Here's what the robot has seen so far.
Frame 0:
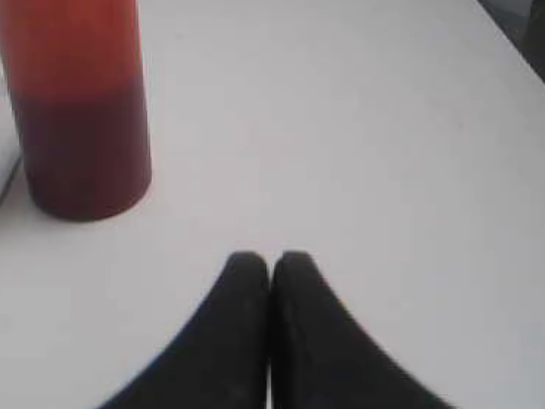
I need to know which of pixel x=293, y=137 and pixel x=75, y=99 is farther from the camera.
pixel x=293, y=137
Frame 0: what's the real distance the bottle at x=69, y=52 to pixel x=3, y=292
12.0 cm
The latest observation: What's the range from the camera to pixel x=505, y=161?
45.1 cm
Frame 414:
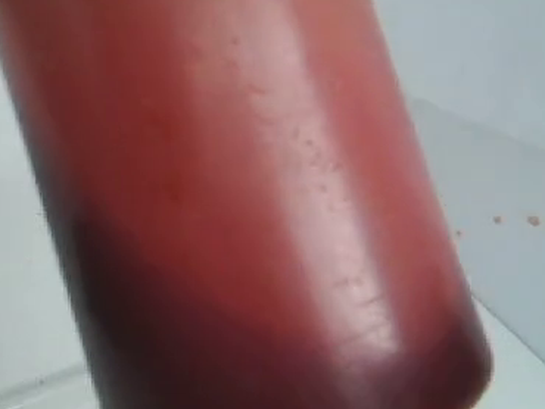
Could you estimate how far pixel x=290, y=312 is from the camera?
8.9 cm
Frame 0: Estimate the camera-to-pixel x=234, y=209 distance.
40.7 cm
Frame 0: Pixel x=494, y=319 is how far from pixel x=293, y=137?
17.7 cm
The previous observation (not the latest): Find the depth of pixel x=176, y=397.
7.5 cm
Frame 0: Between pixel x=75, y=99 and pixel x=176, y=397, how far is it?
29.6 cm
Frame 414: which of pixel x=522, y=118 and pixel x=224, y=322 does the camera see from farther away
pixel x=522, y=118
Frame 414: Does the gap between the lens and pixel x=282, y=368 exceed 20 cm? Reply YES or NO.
NO
